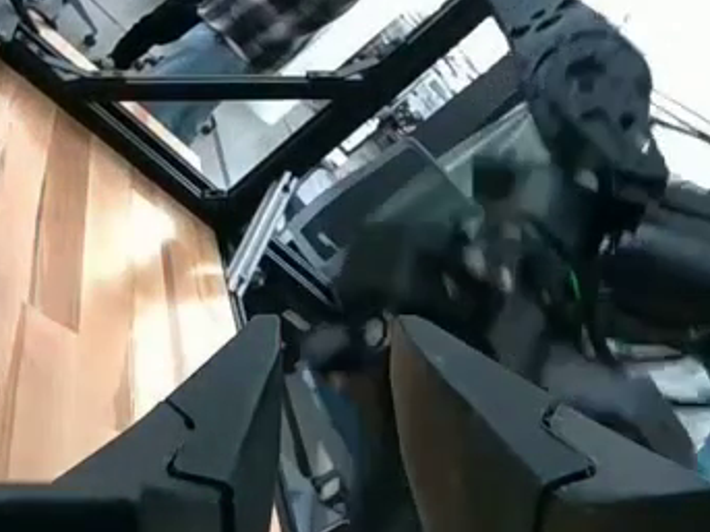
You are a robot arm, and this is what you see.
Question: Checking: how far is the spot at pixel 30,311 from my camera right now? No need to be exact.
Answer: It's 39 centimetres away.

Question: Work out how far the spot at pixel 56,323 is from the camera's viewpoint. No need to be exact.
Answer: It's roughly 41 centimetres from the lens.

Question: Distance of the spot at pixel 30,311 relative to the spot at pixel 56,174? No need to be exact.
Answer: About 18 centimetres apart.

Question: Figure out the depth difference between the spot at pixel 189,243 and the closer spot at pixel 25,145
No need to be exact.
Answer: Around 16 centimetres deeper.

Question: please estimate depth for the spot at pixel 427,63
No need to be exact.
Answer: Maybe 70 centimetres.

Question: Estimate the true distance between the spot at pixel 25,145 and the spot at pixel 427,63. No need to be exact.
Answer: About 40 centimetres, straight-line.

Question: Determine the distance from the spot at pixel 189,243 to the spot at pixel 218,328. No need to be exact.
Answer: Best guess: 12 centimetres.

